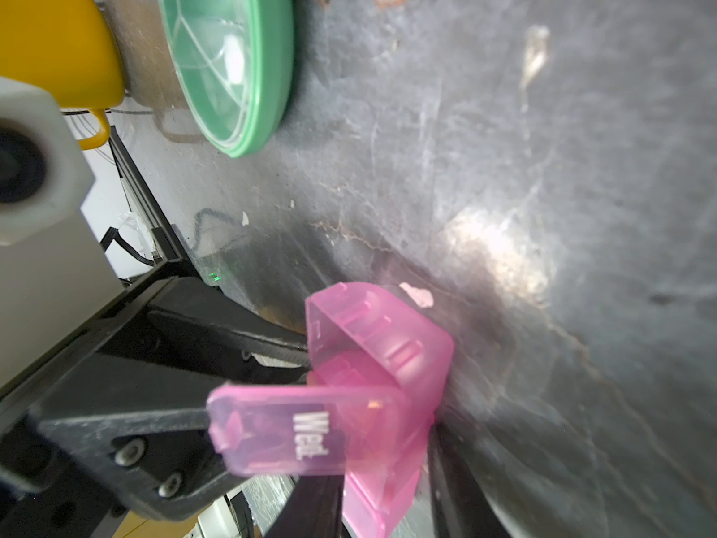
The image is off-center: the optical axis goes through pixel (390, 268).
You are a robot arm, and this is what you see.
Please report the offset of the lid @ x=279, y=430 from the fingertips as a signed x, y, z triple in cm along the camera axes x forward, y right, z up. -> (-2.3, -2.6, 1.4)
Taking the point where the gripper's fingers meet when closed as the origin, give the x, y, z location of the yellow mug in cm along the camera axes, x forward, y right, z up. -> (11.8, -24.5, 19.9)
